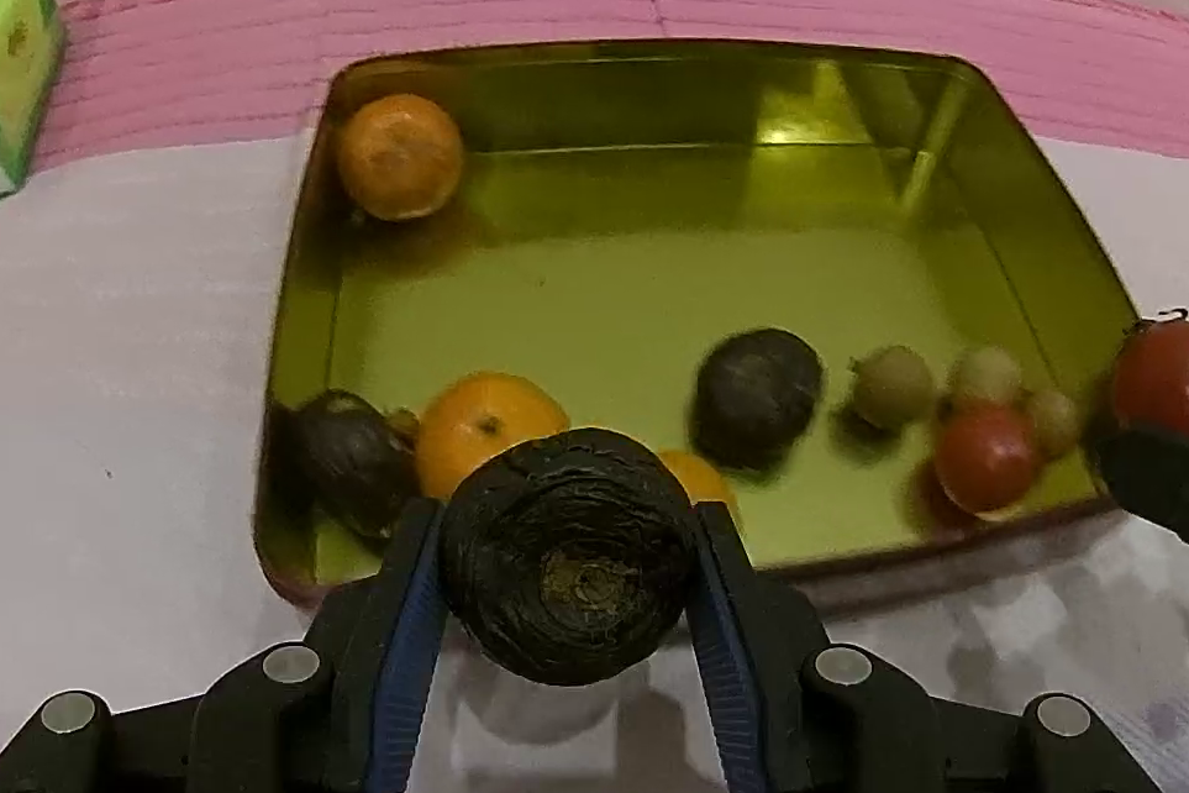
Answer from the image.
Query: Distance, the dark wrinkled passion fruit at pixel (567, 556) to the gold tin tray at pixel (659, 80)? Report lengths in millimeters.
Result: 196 millimeters
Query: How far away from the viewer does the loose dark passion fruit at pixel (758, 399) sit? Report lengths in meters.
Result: 0.195 meters
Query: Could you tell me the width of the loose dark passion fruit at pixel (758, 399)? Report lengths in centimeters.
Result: 3.4 centimeters
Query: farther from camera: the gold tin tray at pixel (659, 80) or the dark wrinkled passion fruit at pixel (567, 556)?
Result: The gold tin tray
